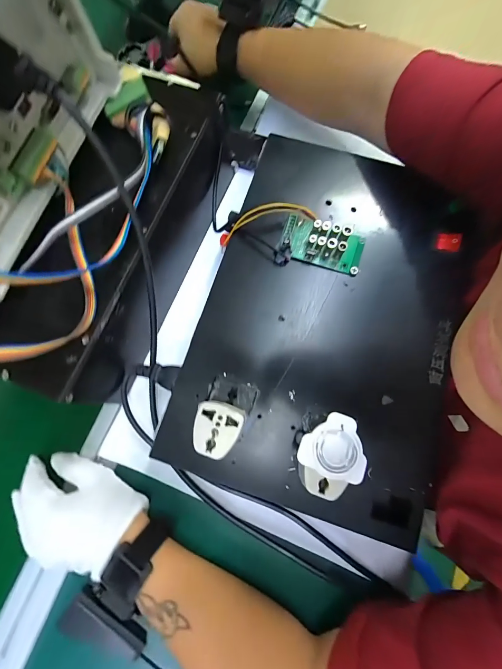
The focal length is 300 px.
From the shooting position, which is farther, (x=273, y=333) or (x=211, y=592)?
(x=273, y=333)

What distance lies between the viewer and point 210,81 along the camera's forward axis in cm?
37.4

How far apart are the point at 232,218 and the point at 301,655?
39.7 cm

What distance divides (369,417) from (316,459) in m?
0.20

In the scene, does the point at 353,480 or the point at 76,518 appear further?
the point at 76,518

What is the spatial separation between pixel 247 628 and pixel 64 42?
471mm

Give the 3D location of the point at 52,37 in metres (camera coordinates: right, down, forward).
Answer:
(-0.141, -0.212, 0.215)

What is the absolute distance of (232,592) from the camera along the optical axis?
257 millimetres

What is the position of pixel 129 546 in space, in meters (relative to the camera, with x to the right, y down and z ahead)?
(-0.100, 0.176, 0.250)

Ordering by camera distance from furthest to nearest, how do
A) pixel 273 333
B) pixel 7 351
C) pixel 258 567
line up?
pixel 273 333, pixel 258 567, pixel 7 351

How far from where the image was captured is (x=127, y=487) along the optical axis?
0.28 meters

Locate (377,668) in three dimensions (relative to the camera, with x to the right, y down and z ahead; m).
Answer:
(0.081, 0.215, 0.194)

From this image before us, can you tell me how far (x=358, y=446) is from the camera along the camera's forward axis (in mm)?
216

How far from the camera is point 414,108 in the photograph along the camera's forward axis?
10.13 inches

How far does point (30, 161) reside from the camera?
0.725 feet

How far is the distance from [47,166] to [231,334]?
39.6cm

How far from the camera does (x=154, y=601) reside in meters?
0.23

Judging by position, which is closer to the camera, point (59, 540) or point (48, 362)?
point (48, 362)

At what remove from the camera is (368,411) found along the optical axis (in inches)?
15.21

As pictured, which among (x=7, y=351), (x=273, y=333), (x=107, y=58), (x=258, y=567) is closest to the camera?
(x=7, y=351)

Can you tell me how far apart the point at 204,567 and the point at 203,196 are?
0.36 metres

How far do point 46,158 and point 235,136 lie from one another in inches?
8.79

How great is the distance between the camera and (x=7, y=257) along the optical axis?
8.94 inches
